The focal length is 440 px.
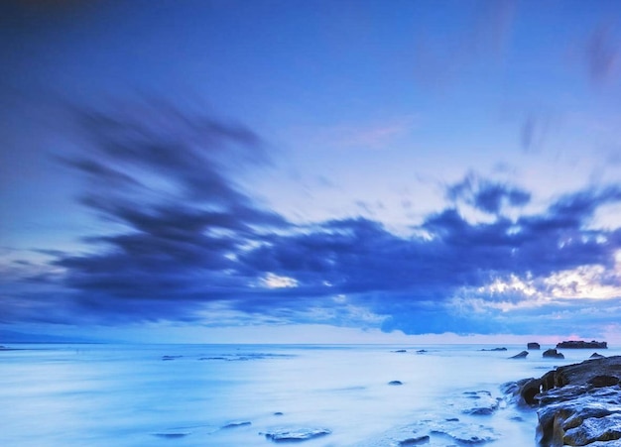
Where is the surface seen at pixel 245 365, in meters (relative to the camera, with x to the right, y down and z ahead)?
(-11.19, 24.42, 75.31)

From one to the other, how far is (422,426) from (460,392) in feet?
52.5

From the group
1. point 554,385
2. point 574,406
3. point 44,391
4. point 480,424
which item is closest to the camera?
point 574,406

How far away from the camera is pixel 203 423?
24.2 meters

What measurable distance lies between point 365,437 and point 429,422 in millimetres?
3746

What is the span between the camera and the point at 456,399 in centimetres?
2942

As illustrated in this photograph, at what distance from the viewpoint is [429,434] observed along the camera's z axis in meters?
17.5

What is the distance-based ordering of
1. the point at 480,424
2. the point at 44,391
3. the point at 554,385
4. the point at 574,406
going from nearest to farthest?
the point at 574,406
the point at 480,424
the point at 554,385
the point at 44,391

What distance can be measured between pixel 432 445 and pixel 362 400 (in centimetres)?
1633

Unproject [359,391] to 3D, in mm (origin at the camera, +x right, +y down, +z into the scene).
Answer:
(4118, 14143, 36688)

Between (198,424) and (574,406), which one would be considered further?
(198,424)

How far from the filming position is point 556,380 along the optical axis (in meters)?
23.0

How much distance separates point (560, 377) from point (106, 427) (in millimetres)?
24511

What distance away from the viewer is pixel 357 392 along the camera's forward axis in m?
36.0

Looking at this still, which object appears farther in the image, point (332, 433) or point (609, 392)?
point (332, 433)

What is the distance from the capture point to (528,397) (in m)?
24.8

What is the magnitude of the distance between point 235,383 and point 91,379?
19399 mm

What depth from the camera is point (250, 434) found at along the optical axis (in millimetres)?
20359

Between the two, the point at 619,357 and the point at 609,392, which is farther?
the point at 619,357

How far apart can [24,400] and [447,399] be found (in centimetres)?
3238

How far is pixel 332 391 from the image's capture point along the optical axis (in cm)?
3747

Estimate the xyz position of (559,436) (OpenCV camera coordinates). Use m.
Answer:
(6.98, 5.97, 12.24)

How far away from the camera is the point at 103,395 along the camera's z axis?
37.6m
